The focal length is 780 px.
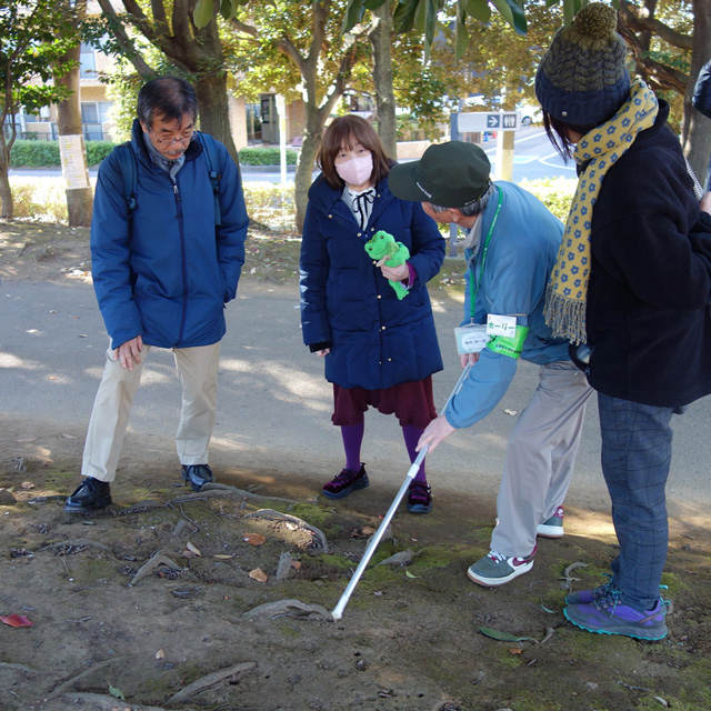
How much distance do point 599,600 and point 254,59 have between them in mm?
10045

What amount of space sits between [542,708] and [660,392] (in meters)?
1.04

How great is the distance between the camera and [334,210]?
12.1 feet

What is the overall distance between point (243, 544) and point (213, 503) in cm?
47

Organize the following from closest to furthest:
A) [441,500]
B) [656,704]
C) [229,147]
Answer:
[656,704], [441,500], [229,147]

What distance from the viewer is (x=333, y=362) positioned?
3939 millimetres

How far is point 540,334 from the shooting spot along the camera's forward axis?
298 centimetres

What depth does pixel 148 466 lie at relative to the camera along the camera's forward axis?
459 centimetres

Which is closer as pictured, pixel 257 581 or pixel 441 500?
pixel 257 581

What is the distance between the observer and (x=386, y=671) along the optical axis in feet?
8.05

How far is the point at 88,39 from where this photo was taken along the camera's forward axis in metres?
10.0

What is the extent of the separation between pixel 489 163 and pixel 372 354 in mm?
1239

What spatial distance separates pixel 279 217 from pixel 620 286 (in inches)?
543

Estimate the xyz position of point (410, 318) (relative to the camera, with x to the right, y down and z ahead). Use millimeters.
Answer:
(270, -183, 3801)

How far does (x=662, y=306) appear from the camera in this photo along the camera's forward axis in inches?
91.9

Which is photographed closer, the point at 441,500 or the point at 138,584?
the point at 138,584

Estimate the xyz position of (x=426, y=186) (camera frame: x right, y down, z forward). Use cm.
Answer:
(25, -60, 276)

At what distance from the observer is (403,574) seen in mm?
3236

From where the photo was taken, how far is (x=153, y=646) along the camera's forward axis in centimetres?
254

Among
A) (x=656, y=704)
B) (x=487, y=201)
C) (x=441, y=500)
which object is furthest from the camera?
(x=441, y=500)

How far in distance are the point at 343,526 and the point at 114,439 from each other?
1181 millimetres

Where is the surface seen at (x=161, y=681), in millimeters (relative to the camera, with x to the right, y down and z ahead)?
(-594, 999, 2375)

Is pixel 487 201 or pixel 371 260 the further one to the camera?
pixel 371 260
